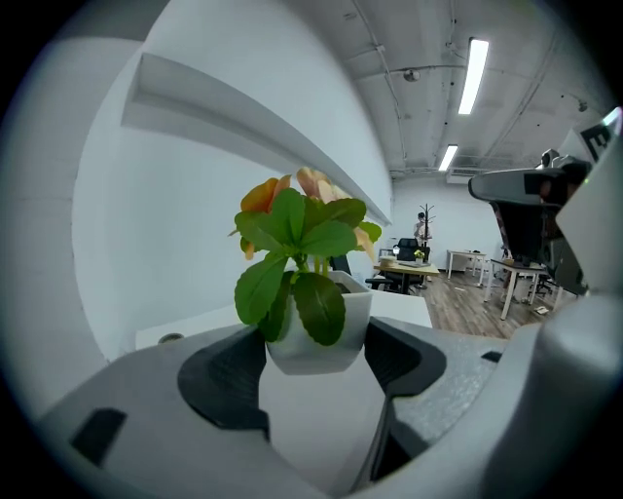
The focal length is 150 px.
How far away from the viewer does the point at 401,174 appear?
4170mm

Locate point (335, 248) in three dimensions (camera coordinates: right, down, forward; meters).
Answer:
(0.010, 0.000, 0.065)

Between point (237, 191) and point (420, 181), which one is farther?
point (420, 181)

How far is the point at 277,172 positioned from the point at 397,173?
4950 mm

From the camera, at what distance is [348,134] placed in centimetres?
108.8

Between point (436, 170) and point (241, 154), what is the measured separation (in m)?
5.336

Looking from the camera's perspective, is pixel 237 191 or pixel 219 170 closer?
pixel 219 170

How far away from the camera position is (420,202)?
13.923ft

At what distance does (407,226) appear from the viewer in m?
4.532

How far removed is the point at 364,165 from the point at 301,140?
1.165 meters

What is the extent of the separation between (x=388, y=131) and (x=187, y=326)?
3729mm

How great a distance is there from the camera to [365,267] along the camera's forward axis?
247.1 cm

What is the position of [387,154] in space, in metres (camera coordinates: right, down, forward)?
(1.935, -2.410, 3.173)

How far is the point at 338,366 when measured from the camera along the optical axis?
0.077 metres

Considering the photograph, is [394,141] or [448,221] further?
[448,221]

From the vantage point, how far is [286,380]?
0.199 metres

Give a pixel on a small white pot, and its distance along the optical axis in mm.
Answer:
(327, 358), 74 mm

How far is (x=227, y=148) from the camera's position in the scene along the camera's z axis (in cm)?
47.2
